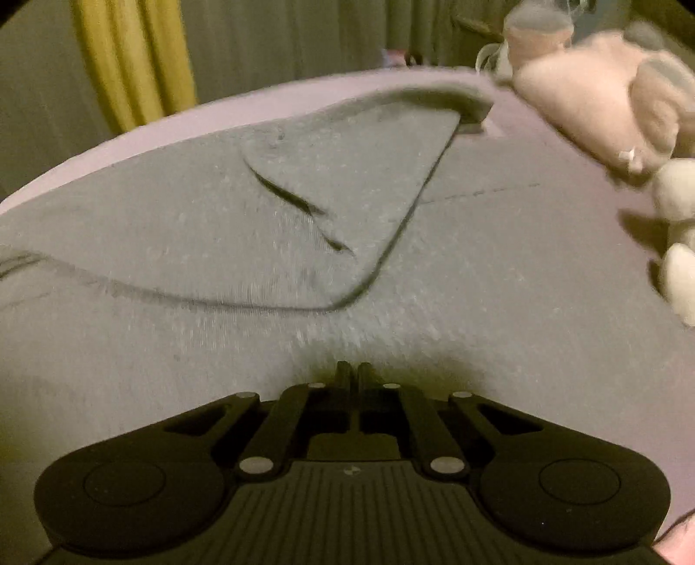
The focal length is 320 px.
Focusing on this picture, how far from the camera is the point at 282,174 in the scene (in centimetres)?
22.8

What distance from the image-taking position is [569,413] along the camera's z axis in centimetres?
14.8

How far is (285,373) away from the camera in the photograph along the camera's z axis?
0.165 meters

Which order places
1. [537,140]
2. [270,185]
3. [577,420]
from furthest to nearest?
[537,140], [270,185], [577,420]

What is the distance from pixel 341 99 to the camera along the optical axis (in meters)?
0.303

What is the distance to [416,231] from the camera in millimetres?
211

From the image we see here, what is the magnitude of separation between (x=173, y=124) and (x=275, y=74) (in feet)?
2.825

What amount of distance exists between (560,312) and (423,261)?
9.8cm

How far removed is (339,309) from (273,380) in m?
0.055

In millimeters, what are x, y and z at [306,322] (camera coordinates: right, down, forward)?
(-27, 14, 178)

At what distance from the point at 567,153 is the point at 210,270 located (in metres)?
0.379

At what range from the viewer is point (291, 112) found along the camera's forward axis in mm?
283

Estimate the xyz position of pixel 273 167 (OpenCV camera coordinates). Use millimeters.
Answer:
(-64, -103, 232)

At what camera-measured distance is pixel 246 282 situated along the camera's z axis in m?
0.189

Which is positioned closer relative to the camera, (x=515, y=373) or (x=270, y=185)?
(x=515, y=373)

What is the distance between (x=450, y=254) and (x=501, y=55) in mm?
1041

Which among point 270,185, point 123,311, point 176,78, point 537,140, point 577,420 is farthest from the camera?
point 176,78

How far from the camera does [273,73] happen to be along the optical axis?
89.7 centimetres

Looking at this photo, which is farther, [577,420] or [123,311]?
[123,311]

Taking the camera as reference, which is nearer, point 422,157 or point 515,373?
point 515,373

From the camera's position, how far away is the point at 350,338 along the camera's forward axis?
0.572ft

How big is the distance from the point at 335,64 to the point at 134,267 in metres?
1.140

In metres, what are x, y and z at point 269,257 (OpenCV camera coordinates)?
(-0.055, -0.026, 0.198)
